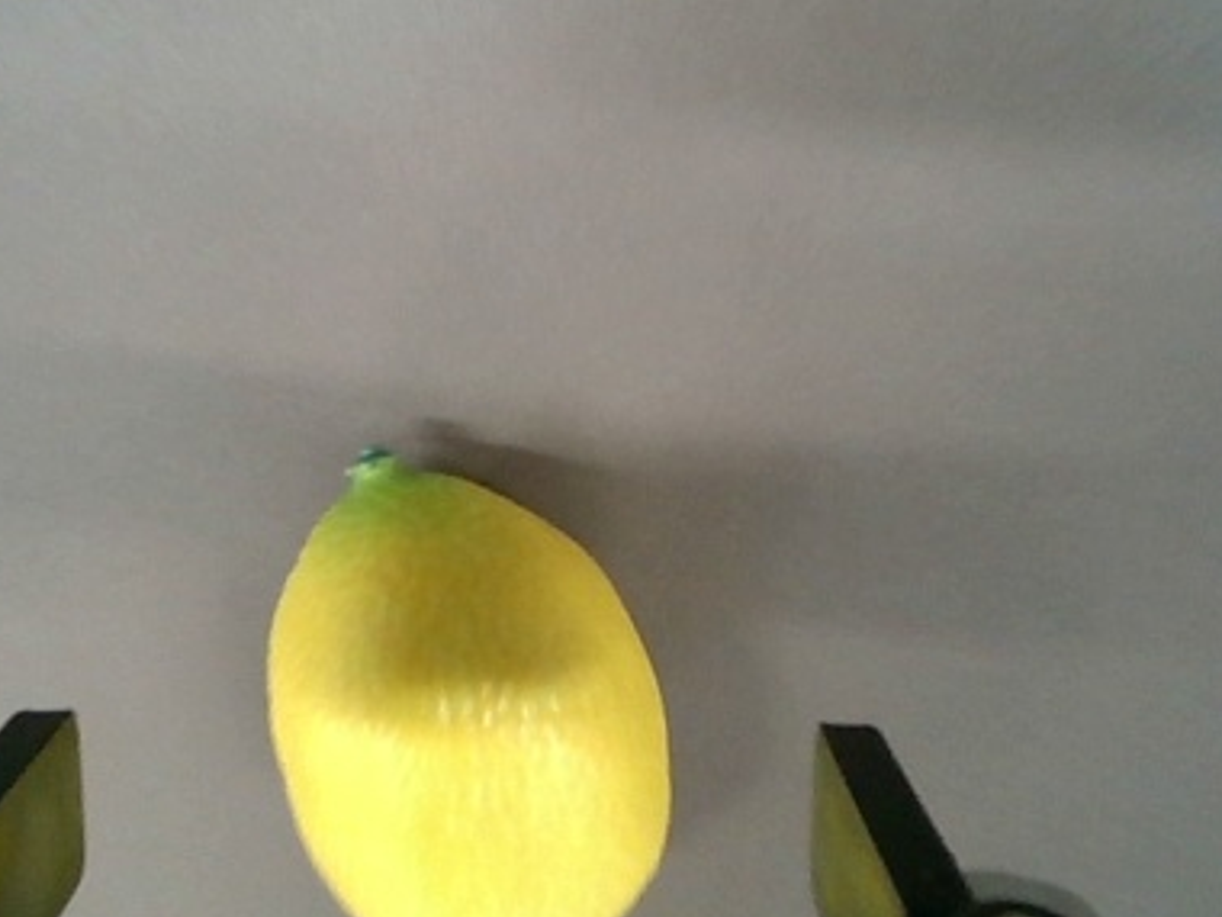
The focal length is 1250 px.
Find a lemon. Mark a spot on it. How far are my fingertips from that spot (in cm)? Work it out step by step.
Where the fingertips would meet: at (449, 784), depth ≈ 16.4 cm
Lemon: at (471, 722), depth ≈ 17.7 cm
Forward = object depth − fingertip depth = 17.7 − 16.4 = 1.3 cm
Right of the fingertips ≈ 0.2 cm
Down from the fingertips ≈ -0.4 cm
Distance = √(forward² + right² + down²) = √(1.3² + 0.2² + (-0.4)²) = 1.4 cm
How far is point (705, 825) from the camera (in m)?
0.23
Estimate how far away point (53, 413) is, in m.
0.22
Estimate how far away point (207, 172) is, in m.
0.20
